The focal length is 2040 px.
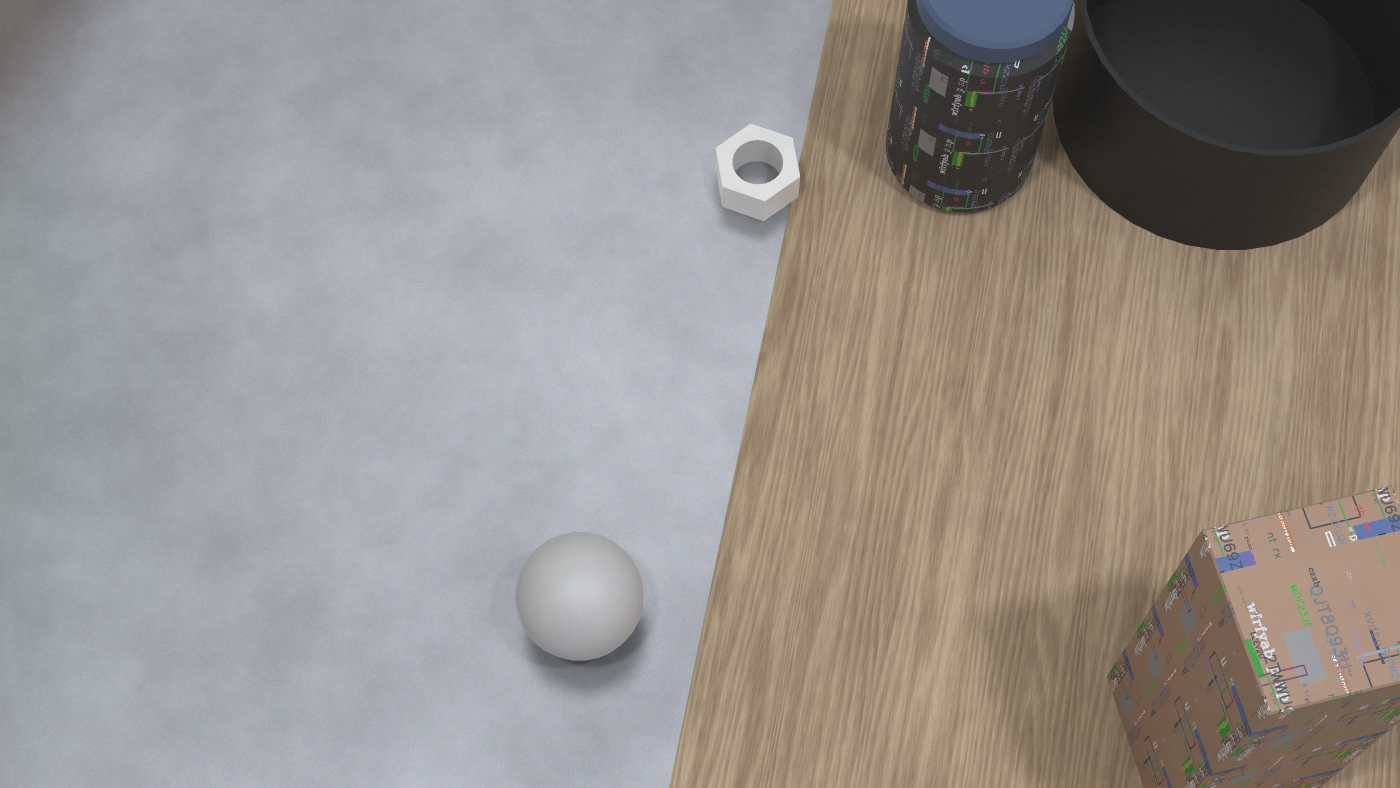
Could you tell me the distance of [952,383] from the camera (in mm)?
973

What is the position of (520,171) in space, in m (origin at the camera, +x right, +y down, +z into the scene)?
(-0.090, -0.112, 1.021)

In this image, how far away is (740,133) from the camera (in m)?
1.006

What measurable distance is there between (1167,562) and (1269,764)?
151 millimetres

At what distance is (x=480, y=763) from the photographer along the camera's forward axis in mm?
899

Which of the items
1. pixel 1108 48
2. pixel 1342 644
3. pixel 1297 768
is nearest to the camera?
pixel 1342 644

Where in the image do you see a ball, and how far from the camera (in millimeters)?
(579, 596), 873 millimeters

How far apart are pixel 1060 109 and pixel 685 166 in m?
0.189

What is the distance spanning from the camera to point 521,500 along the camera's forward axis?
95.0 centimetres

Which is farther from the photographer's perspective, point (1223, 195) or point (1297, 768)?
point (1223, 195)

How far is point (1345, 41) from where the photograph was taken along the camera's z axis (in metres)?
1.046

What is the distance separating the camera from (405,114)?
1.035 meters

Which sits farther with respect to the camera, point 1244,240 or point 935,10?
point 1244,240

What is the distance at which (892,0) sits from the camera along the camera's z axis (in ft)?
3.483

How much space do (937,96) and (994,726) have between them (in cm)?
28.4

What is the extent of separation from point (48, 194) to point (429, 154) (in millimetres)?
190

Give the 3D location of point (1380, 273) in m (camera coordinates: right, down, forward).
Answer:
(0.333, -0.059, 0.996)

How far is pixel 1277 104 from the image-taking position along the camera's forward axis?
1.031 metres
